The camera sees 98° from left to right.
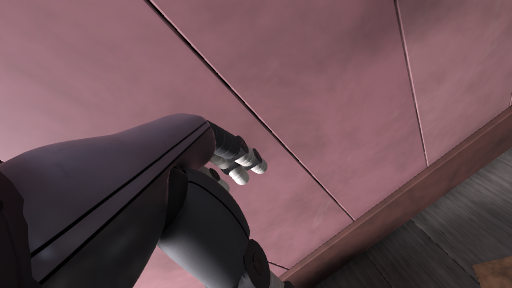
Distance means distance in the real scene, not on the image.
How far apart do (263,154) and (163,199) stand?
9.82 inches

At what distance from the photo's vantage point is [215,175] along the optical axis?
199mm

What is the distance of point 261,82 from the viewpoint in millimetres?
250

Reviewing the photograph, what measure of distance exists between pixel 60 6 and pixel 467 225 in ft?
2.623

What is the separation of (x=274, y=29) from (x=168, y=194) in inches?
8.06

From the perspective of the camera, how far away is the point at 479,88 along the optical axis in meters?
0.398

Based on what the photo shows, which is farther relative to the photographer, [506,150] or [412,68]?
[506,150]

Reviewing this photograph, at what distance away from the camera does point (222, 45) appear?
0.215m

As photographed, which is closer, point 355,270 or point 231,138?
point 231,138

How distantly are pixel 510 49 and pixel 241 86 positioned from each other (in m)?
0.456

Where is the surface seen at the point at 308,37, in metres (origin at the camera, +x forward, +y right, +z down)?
(0.239, 0.056, -0.113)

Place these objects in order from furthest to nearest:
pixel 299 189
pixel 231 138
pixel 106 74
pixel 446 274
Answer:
pixel 446 274 → pixel 299 189 → pixel 106 74 → pixel 231 138

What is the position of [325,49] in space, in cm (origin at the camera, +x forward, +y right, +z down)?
(25.4, 7.8, -10.7)

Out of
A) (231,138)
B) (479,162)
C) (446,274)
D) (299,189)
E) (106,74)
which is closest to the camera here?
(231,138)

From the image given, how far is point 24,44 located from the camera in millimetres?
168

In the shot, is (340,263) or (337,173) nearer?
(337,173)

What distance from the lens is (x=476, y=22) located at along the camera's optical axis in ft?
1.011

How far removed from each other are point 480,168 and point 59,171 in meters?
0.807

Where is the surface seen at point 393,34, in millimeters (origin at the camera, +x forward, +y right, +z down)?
(273, 167, -133)

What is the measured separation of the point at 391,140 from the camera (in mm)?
396

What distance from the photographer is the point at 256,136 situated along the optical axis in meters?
0.290

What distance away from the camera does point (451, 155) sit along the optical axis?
0.482 metres

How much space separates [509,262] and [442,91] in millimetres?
410
